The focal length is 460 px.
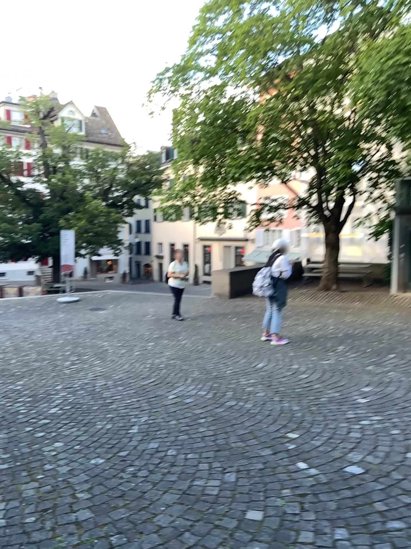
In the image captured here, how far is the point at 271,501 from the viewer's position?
7.82ft

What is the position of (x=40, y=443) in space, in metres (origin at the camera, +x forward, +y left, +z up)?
(3.29, 1.18, -1.26)

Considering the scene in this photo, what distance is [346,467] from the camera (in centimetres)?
270

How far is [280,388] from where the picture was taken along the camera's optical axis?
4348 mm

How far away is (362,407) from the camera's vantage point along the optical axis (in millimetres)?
3684

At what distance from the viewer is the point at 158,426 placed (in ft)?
11.5

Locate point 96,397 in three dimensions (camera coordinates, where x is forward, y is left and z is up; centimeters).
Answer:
(433, 102, -121)

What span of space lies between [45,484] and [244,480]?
3.82ft

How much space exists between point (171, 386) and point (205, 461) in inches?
69.2

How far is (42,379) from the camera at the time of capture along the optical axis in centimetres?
497

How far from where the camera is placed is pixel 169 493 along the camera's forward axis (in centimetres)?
252

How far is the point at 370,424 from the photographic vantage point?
3326 millimetres

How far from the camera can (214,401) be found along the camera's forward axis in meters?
4.08

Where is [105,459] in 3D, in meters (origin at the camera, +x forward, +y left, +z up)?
(2.98, 0.65, -1.24)

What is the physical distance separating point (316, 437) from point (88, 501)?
1.56 meters
